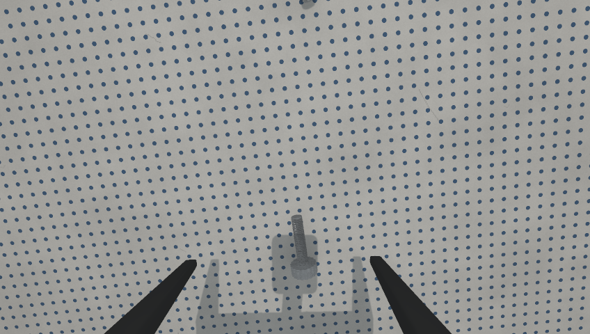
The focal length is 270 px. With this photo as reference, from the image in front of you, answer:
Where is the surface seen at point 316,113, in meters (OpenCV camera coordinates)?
(0.015, -0.038, 0.189)

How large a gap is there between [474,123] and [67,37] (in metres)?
0.283

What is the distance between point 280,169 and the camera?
19.6 centimetres

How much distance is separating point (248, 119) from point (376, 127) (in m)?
0.090

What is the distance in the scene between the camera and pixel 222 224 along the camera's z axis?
20.3 centimetres

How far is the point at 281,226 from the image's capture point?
203 mm

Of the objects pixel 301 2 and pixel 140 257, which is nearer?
pixel 301 2

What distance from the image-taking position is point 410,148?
19.3cm

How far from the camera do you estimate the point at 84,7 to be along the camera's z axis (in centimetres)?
17.8

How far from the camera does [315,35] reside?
0.180 meters

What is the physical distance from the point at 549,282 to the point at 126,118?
339mm

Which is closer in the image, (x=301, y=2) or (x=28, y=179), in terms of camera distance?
(x=301, y=2)

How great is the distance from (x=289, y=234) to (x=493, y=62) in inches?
7.27

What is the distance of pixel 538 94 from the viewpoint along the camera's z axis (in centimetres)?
18.6

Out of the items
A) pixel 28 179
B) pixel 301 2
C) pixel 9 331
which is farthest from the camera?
pixel 9 331

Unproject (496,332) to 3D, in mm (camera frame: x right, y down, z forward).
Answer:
(161, 133, 217)

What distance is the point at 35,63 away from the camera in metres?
0.184
